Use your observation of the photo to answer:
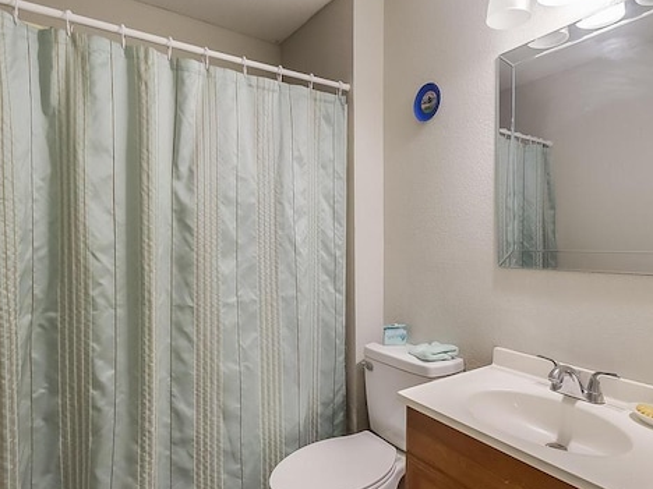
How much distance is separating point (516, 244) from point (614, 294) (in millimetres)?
323

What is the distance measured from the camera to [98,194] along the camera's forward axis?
4.28ft

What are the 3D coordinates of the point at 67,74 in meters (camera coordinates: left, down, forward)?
(0.78, -0.51, 1.29)

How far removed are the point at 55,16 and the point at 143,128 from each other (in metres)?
0.38

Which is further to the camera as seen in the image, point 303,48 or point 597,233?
point 303,48

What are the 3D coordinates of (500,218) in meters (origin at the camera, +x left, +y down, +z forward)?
(-0.60, -0.09, 1.32)

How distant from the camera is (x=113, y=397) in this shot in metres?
1.29

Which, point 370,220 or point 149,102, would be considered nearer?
point 149,102

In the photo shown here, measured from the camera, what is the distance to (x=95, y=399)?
50.0 inches

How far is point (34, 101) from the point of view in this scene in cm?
125

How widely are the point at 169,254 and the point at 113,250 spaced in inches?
6.5

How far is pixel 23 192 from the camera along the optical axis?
123 cm

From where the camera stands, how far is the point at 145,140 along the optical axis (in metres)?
1.34

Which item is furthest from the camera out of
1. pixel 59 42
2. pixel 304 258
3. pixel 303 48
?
pixel 303 48

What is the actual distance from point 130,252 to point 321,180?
2.56ft

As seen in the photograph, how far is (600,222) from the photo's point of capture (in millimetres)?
1070

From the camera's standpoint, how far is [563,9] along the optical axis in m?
1.18

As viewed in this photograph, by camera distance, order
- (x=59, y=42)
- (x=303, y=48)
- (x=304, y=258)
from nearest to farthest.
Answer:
(x=59, y=42), (x=304, y=258), (x=303, y=48)

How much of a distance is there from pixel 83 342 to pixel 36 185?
19.2 inches

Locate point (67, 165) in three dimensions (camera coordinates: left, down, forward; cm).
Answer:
(78, -24, 128)

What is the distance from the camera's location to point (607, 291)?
104 cm

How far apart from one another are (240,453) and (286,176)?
1082 mm

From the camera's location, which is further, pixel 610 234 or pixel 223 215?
pixel 223 215
